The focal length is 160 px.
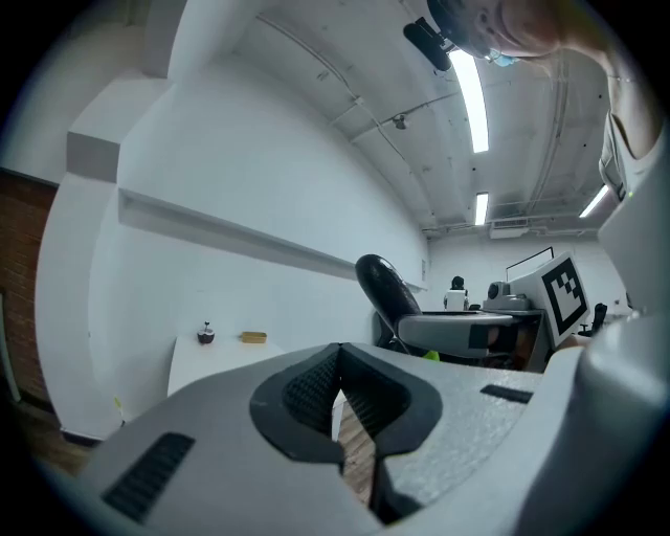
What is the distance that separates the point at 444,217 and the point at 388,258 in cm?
278.7

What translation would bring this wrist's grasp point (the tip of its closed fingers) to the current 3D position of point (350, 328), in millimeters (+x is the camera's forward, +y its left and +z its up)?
(1758, -154, -719)

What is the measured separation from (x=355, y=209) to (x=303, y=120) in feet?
3.79

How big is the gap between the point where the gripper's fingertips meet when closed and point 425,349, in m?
0.07

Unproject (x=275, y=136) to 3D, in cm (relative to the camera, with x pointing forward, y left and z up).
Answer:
(107.1, 51.6, 109.2)

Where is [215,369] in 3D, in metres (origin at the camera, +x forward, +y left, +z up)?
(0.513, 0.527, -0.449)

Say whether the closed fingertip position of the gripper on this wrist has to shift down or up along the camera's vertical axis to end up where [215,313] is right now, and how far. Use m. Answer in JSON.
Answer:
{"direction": "down", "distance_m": 0.264}

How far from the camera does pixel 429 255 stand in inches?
187.05

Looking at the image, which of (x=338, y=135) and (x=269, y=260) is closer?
(x=269, y=260)

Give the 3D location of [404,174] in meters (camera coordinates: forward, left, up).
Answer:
(2.471, -1.203, 1.629)

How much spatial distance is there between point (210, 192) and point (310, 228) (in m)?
0.79

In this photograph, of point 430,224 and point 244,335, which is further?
point 430,224

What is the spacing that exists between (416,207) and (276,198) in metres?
3.37

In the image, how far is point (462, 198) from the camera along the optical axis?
2917 millimetres

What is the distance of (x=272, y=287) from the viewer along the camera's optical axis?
3.924ft

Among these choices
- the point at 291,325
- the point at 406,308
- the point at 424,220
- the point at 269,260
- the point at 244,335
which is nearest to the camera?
the point at 406,308

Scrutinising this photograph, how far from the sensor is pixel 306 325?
1408mm

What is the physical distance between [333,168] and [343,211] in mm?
517

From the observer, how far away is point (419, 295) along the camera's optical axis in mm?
3957

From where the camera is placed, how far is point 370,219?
208.7 cm

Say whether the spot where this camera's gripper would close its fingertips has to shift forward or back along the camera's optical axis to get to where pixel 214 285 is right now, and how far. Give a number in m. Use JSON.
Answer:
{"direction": "forward", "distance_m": 0.773}

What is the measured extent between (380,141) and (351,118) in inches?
22.15

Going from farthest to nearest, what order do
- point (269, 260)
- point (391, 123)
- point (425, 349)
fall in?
point (391, 123)
point (269, 260)
point (425, 349)

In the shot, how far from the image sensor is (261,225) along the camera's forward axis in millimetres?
1008

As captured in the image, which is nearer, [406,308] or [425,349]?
[425,349]

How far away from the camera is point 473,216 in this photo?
11.200 feet

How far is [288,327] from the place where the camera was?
1.27 m
